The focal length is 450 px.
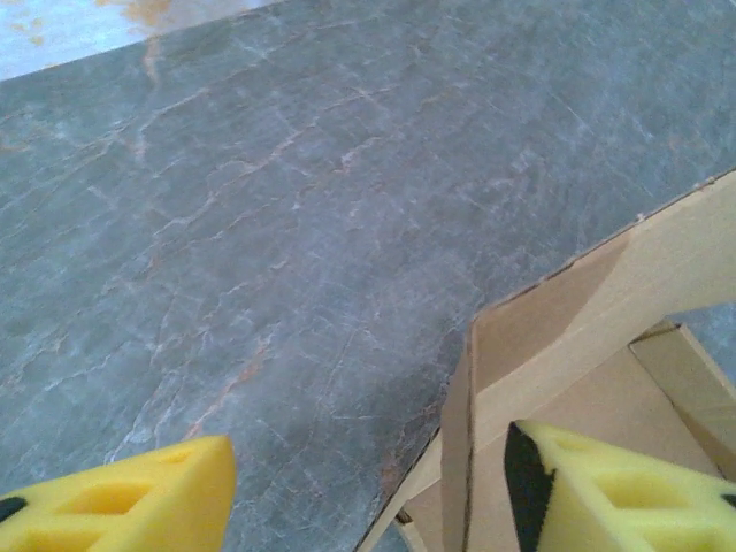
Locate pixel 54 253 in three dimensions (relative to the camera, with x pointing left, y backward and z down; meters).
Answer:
(0.183, -0.266, -0.014)

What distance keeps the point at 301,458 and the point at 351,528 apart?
0.149 ft

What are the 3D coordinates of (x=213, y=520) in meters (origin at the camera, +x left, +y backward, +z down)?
(0.027, -0.083, 0.045)

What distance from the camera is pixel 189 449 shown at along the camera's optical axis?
81mm

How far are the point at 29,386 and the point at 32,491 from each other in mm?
217

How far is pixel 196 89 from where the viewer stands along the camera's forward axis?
322mm

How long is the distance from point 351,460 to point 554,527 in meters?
0.200

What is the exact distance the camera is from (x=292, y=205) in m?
0.303

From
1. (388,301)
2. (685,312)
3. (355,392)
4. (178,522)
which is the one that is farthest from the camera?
(685,312)

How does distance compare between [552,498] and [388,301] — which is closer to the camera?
[552,498]

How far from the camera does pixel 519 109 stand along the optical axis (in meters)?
0.368

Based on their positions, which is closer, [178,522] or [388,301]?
[178,522]

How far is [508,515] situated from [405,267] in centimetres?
16.0

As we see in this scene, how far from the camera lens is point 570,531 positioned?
0.213 feet

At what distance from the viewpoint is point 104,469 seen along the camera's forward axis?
0.074 meters

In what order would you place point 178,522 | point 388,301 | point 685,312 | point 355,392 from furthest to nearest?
point 685,312 > point 388,301 > point 355,392 > point 178,522

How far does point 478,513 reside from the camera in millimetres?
256

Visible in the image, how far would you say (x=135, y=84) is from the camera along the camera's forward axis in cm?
31.5

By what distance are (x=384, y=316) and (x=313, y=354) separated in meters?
0.051

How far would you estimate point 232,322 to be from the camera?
270mm

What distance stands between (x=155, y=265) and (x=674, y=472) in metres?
0.272

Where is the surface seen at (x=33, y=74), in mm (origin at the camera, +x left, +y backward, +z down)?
(223, -304, -138)
